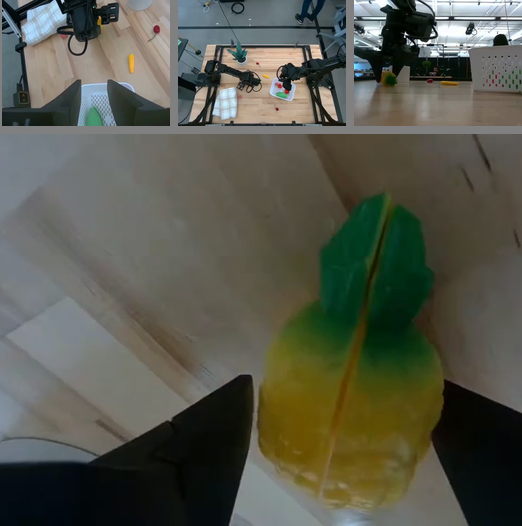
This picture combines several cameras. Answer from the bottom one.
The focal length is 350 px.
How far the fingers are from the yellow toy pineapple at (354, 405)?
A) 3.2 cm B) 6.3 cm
A
